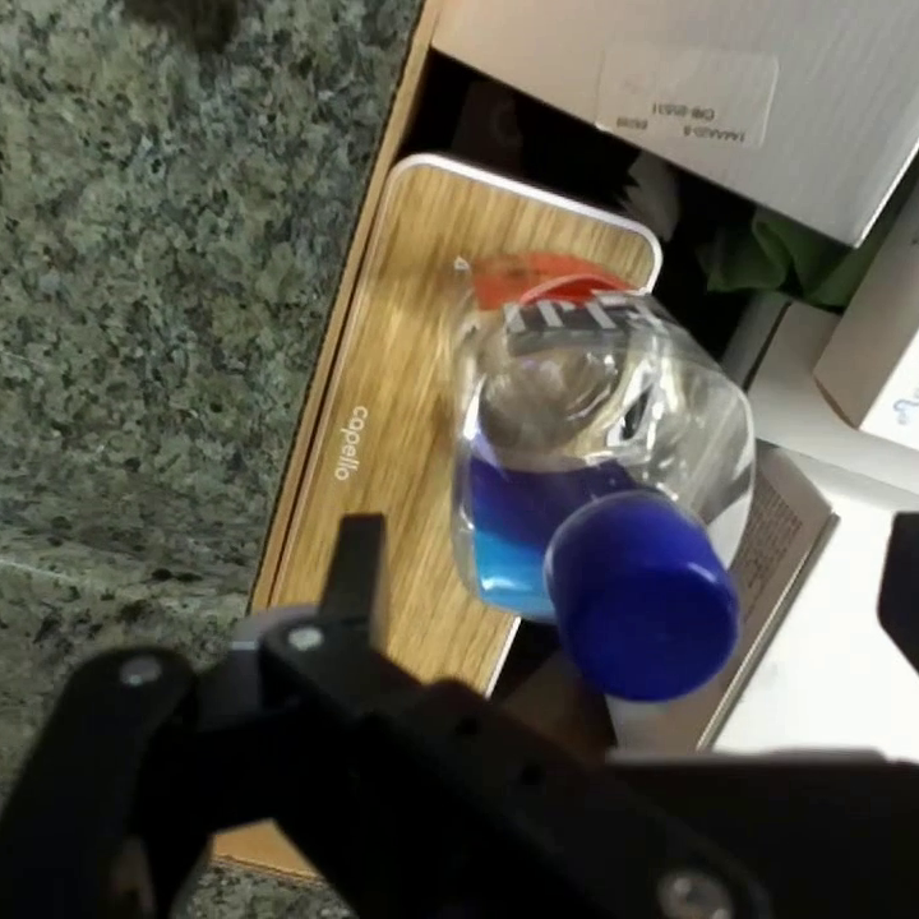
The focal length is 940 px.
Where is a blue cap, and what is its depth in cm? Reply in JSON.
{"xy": [641, 589], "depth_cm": 14.9}
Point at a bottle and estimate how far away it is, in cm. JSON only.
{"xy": [606, 448], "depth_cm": 19.7}
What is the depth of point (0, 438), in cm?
50.1
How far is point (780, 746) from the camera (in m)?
0.317
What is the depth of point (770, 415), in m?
0.334
